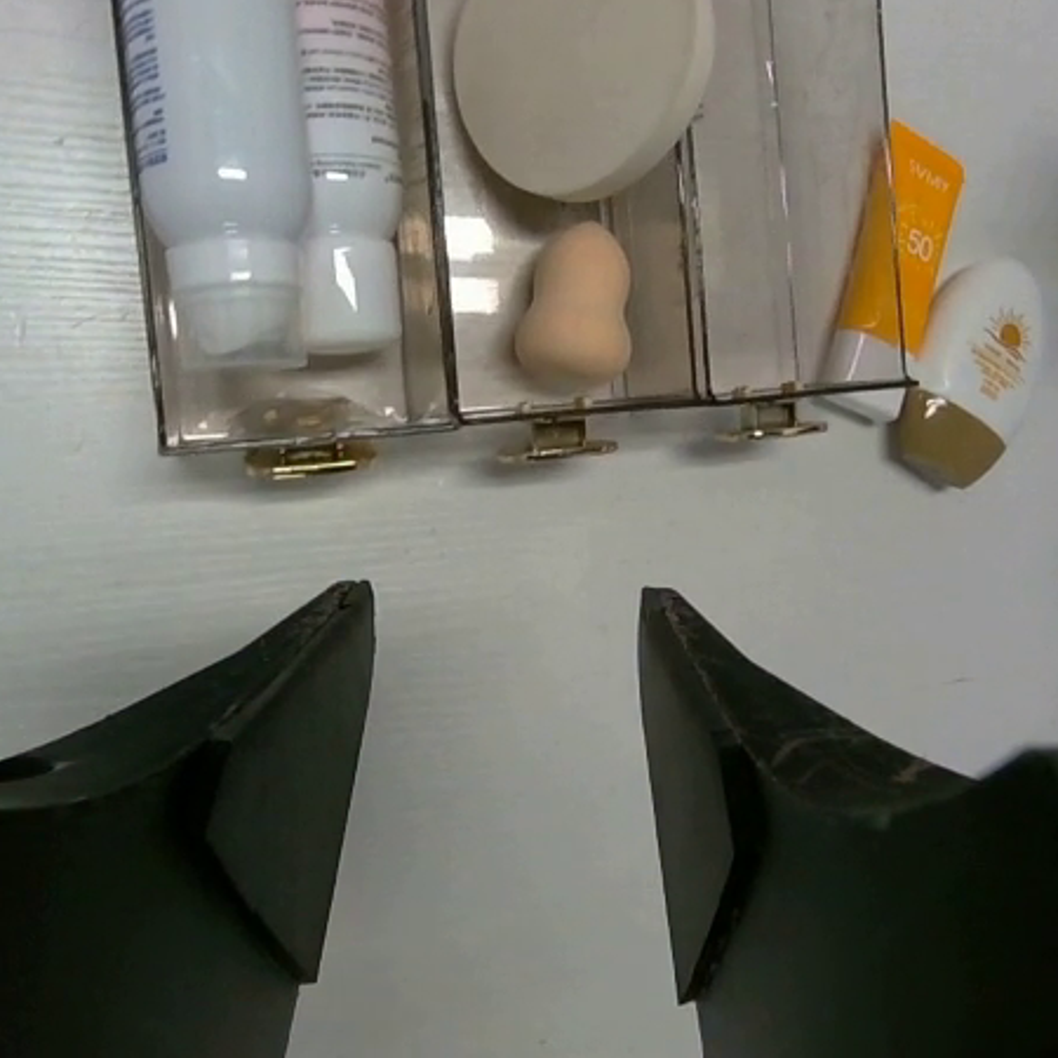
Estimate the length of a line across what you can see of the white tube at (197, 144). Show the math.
True size ~ 4.2 cm
Edges: (134, 150), (305, 136)
Apparent size = sqrt((305 - 134)**2 + (150 - 136)**2) = 172 px
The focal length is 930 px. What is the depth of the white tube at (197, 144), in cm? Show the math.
Depth = focal length * true size / apparent size = 930 * 4.2 / 172 = 22.7 cm
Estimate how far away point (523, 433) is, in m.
0.333
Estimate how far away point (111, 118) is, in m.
0.283
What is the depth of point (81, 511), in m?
0.287
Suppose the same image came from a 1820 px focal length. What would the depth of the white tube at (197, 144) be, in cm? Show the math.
Depth = focal length * true size / apparent size = 1820 * 4.2 / 172 = 44.4 cm
